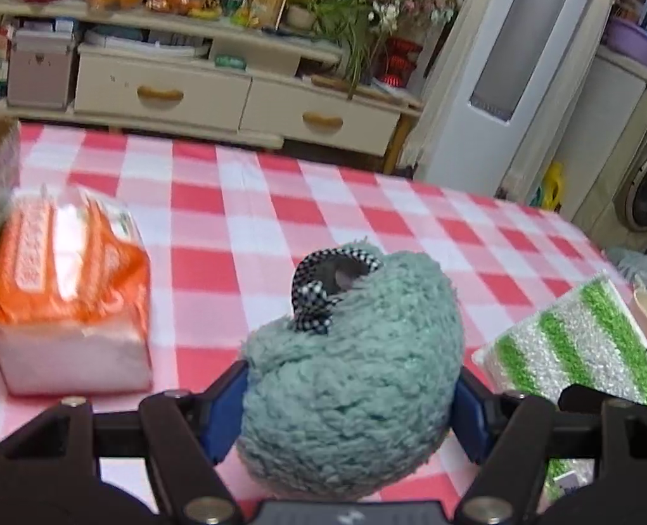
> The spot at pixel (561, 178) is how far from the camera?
1.81 m.
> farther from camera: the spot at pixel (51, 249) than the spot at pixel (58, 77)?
No.
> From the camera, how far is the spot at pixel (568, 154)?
1.78 m.
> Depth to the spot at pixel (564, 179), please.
1.80 m.
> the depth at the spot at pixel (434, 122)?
1.49 m.
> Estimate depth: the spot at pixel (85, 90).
1.14 m.
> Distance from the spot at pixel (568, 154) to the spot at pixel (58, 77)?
1.90 m.
